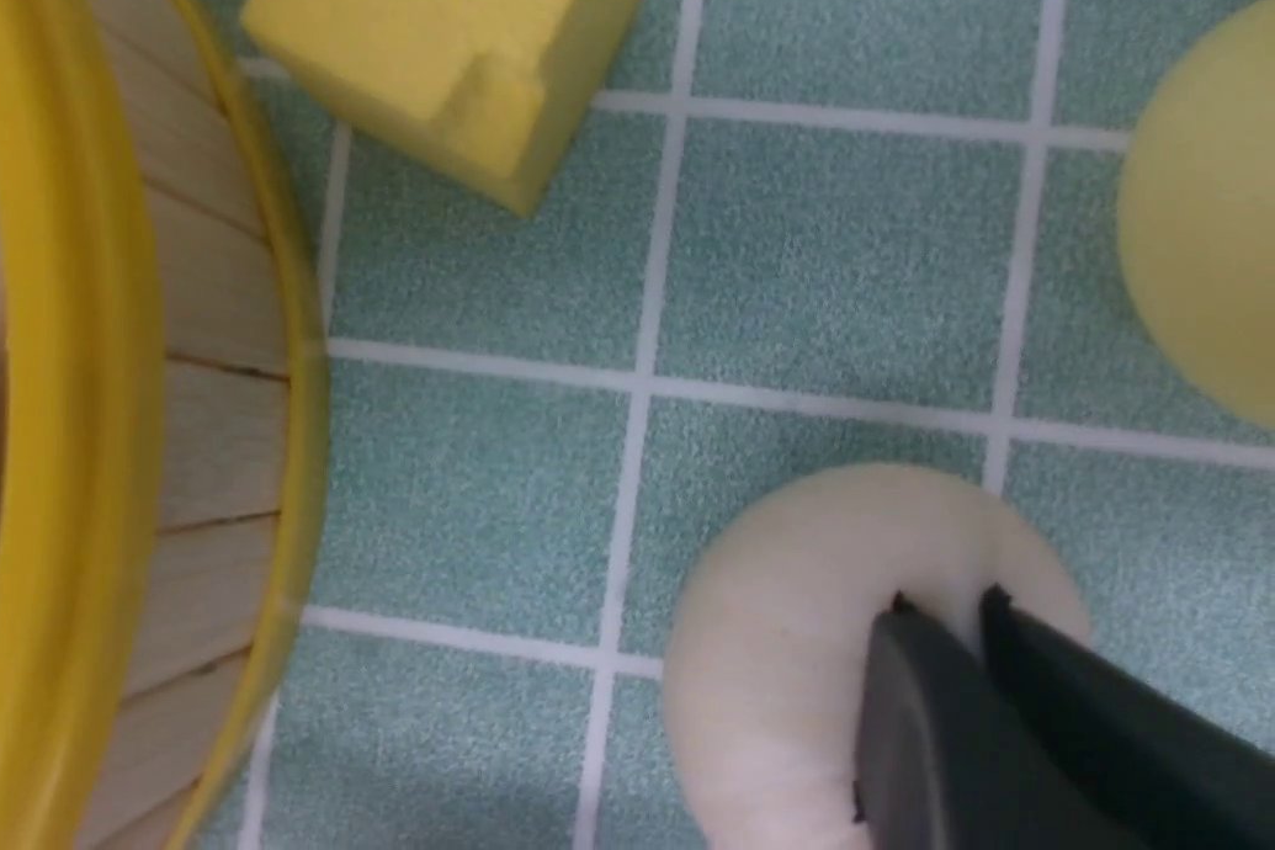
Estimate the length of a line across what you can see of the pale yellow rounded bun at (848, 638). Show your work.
Real size ≈ 4.8 cm
Edge pixels: (684, 793), (997, 500)
Size in the image = √((997 - 684)² + (793 - 500)²) = 429 px
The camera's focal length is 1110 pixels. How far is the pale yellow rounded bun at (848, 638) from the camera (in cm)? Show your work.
Distance from the camera = focal length × real size / size in the image = 1110 × 4.8 / 429 = 12.4 cm
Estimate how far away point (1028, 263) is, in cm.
14.8
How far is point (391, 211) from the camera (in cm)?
16.1
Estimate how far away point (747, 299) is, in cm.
15.4
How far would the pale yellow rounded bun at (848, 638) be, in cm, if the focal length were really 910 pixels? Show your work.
Distance from the camera = focal length × real size / size in the image = 910 × 4.8 / 429 = 10.2 cm
